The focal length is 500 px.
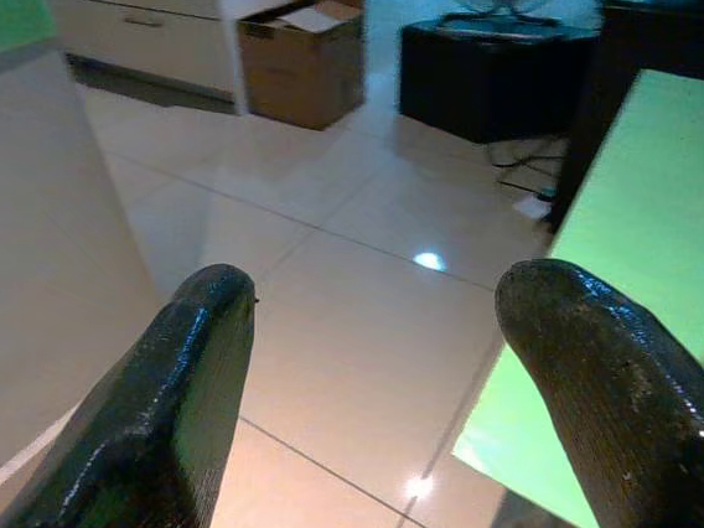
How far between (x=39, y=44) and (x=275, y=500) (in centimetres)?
70.0

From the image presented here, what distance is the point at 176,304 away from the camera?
8.0 cm

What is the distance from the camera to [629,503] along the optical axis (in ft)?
0.217

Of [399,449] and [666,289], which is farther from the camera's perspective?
[399,449]

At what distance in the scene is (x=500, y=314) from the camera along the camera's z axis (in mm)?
107

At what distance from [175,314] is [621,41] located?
40.51 inches

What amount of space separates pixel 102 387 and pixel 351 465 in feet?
2.631

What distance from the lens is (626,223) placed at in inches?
14.55

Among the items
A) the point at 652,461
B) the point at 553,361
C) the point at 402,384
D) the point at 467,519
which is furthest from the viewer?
the point at 402,384

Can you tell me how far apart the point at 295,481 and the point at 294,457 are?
0.122 feet

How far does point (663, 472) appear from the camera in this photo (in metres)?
0.060

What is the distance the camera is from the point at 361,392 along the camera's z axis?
2.921 ft

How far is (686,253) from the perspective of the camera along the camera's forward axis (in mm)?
344

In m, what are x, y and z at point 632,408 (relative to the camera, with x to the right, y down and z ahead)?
(0.036, 0.019, 0.064)

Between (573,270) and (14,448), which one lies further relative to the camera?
(14,448)

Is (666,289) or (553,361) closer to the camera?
(553,361)

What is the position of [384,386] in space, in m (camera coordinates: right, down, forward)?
(0.059, 0.219, 0.898)

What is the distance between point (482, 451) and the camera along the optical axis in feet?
0.787

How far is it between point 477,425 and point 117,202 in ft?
2.259

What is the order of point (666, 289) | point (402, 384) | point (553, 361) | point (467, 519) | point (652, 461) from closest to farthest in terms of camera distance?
point (652, 461)
point (553, 361)
point (666, 289)
point (467, 519)
point (402, 384)

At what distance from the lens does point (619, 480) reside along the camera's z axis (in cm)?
6.8

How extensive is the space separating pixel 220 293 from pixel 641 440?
0.217ft

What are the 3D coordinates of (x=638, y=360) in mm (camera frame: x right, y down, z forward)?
(38, 13, 66)
